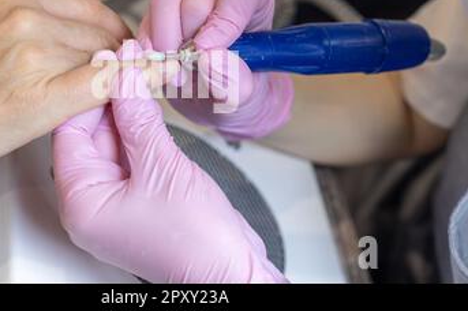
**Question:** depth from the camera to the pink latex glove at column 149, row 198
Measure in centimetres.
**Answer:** 56.1 cm

